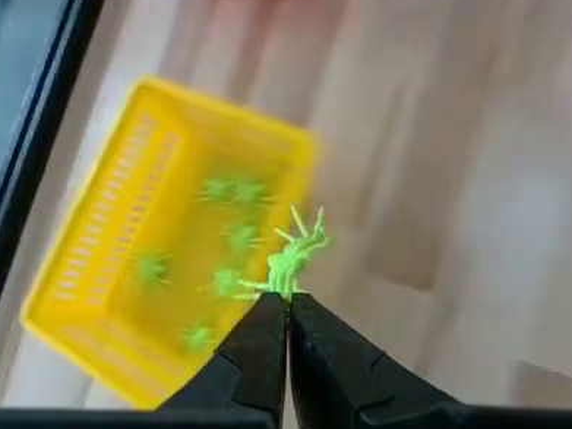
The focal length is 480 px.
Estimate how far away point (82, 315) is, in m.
0.285
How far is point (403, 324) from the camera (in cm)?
24.3
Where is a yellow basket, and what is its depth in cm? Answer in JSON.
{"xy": [202, 173], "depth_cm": 29.7}
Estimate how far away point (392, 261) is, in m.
0.250
